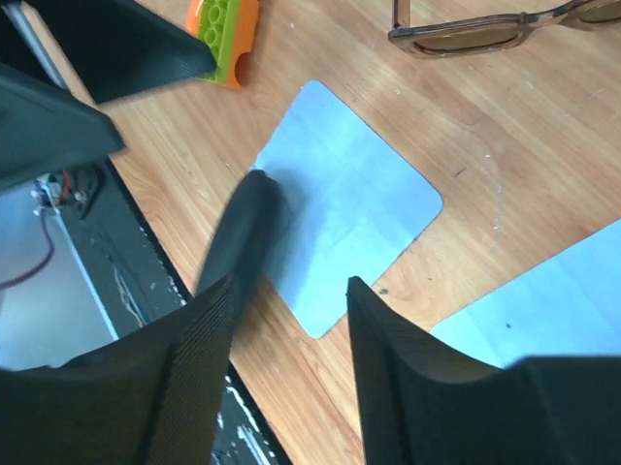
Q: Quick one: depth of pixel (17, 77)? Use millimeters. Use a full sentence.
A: The distance from the camera to pixel (17, 77) is 117 millimeters.
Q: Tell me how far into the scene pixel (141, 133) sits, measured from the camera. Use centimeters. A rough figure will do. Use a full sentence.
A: The distance between the lens and pixel (141, 133) is 42 centimeters.
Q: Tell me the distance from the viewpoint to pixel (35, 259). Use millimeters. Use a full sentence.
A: Looking through the camera, pixel (35, 259) is about 583 millimeters away.
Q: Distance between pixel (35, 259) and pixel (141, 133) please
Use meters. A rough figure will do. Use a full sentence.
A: Pixel (35, 259) and pixel (141, 133) are 0.30 meters apart.
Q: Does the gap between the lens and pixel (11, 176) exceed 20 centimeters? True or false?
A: False.
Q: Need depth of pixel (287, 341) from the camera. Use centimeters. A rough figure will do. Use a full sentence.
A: From the viewpoint of this photo, pixel (287, 341) is 32 centimeters away.
